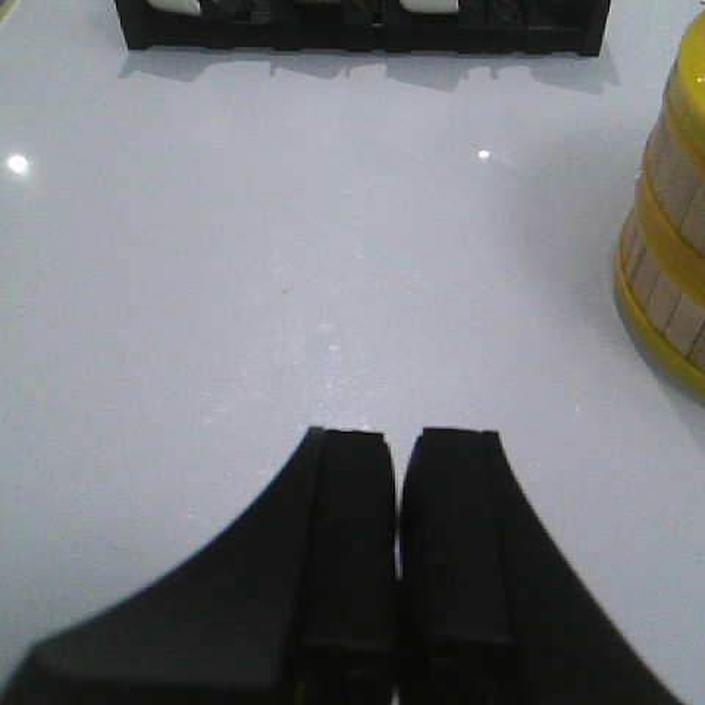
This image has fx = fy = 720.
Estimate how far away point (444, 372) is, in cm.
39.3
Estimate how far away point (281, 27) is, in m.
0.60
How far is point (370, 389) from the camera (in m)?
0.38
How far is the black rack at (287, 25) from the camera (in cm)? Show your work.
Real size ≈ 39.9 cm
Edge pixels: (122, 27), (604, 27)
Apparent size = 604 − 122 = 482 px
Depth = focal length × real size ÷ apparent size = 720 × 39.9 ÷ 482 = 59.6 cm
